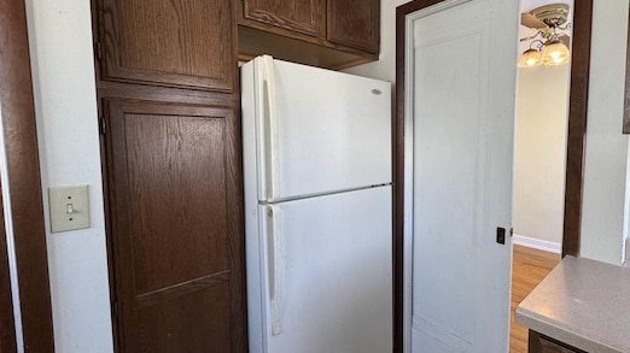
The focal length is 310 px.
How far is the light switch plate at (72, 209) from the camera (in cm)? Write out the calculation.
Endpoints: (69, 185), (69, 231)
Actual span ~ 13.9 cm
Apparent span = 231 - 185 = 46 px
Depth = focal length * actual span / apparent span = 310 * 13.9 / 46 = 93.7 cm
